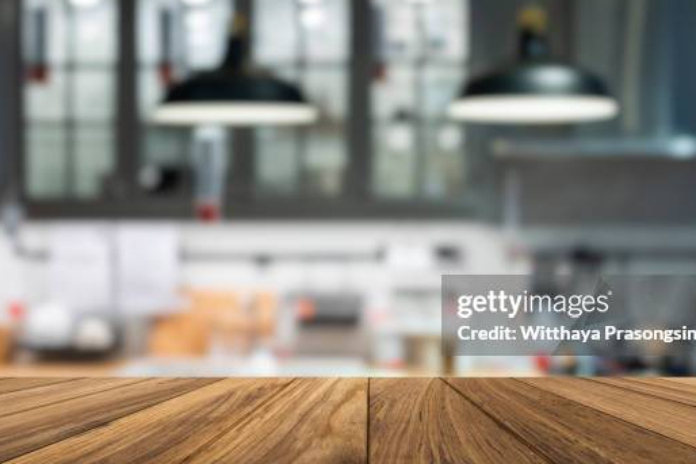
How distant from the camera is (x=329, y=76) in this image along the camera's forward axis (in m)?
4.04

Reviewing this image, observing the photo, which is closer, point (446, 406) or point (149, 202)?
point (446, 406)

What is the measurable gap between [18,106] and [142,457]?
393 cm

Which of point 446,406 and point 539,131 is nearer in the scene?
point 446,406

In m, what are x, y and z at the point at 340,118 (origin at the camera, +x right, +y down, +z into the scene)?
(-0.03, -0.46, 4.04)

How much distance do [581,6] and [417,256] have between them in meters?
1.21

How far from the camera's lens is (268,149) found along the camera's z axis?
13.3ft

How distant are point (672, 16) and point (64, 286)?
2.79 meters

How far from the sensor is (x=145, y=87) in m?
4.05

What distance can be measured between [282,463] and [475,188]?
3.71 m

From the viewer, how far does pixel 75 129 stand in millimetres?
4069

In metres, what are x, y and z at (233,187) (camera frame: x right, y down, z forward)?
(-0.45, -0.18, 4.00)

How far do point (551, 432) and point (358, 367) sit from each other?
2968 mm

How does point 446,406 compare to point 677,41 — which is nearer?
point 446,406

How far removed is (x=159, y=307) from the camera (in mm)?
4202

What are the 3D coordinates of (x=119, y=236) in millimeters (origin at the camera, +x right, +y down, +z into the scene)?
(-945, 17, 4179)

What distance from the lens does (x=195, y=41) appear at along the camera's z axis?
4072 mm

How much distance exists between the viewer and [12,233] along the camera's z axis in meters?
4.18

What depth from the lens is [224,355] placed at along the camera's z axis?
12.9ft

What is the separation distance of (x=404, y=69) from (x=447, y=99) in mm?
212

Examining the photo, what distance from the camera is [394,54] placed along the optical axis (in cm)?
405
